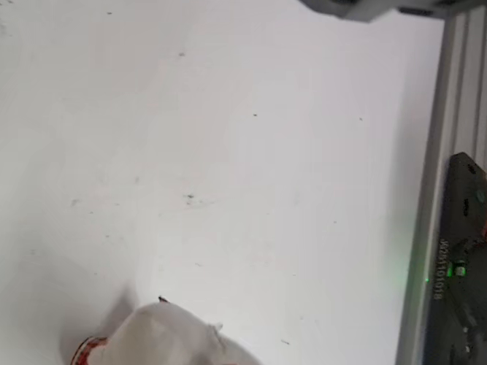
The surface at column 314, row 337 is 0 cm above the table.
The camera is 21 cm above the table.
